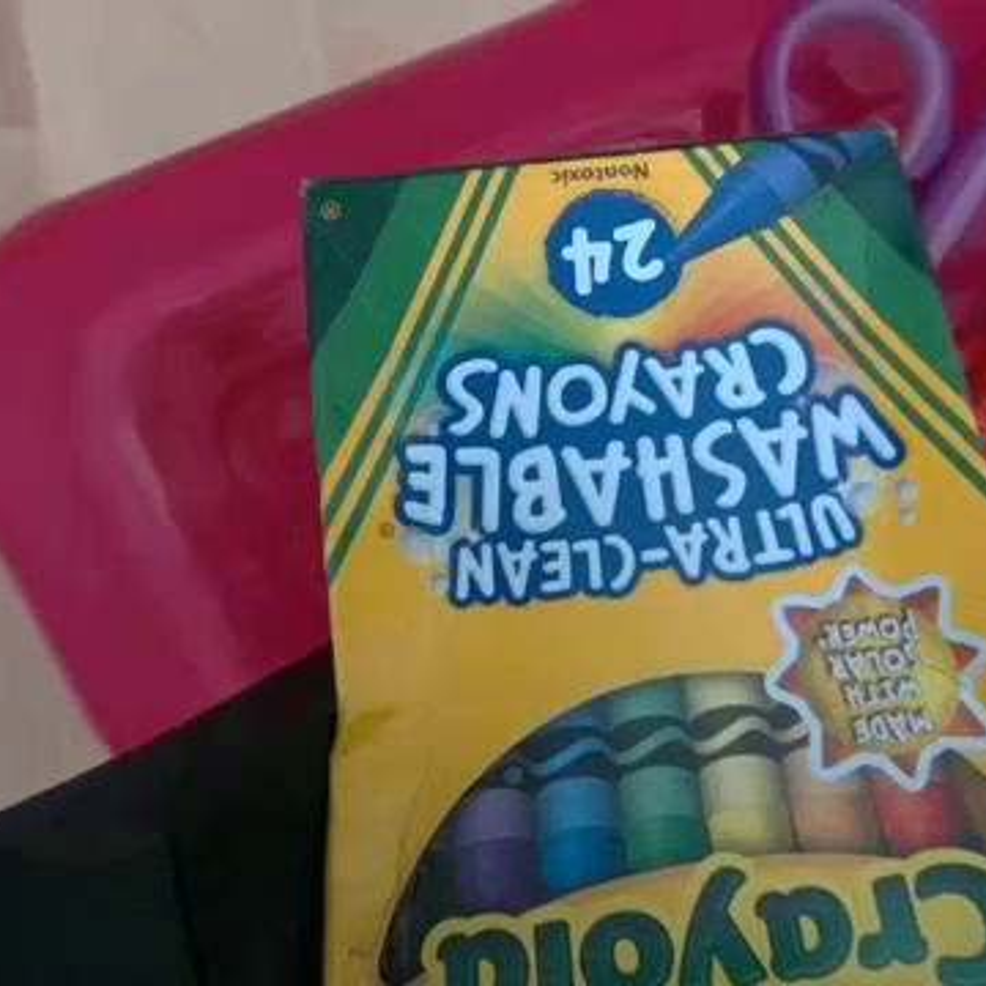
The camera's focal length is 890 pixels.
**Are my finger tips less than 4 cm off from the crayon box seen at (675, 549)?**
yes

